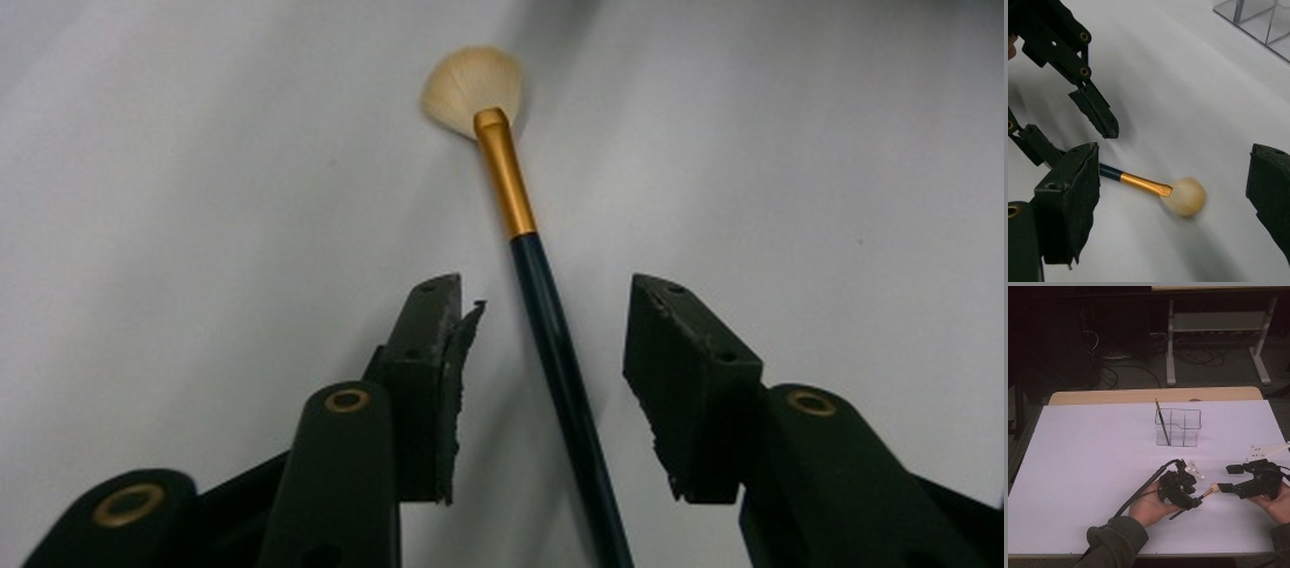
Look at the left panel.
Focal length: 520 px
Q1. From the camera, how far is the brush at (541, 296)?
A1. 5 inches.

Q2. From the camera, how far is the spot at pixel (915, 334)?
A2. 5 inches.

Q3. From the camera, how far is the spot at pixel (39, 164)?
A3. 5 inches.

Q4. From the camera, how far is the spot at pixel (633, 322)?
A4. 4 inches.

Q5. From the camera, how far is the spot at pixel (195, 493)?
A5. 2 inches.

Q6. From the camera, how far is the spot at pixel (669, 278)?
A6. 5 inches.

